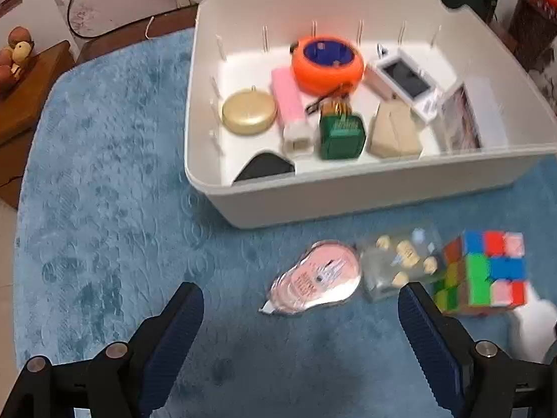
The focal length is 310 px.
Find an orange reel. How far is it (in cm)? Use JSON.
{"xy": [327, 63], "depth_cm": 28.4}
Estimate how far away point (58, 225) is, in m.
0.24
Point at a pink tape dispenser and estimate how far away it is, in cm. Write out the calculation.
Position in the image: (315, 284)
Edge pixels: (270, 287), (359, 263)
Size in pixels = √((359 − 270)² + (287 − 263)²) = 92 px
True size ≈ 6.6 cm
Distance = focal length × true size ÷ size in pixels = 310 × 6.6 ÷ 92 = 22.2 cm
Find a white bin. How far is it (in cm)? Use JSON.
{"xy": [347, 196], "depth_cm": 21.2}
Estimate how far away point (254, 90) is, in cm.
29.2
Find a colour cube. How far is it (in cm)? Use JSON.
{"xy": [483, 274], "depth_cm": 17.8}
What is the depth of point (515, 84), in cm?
24.0
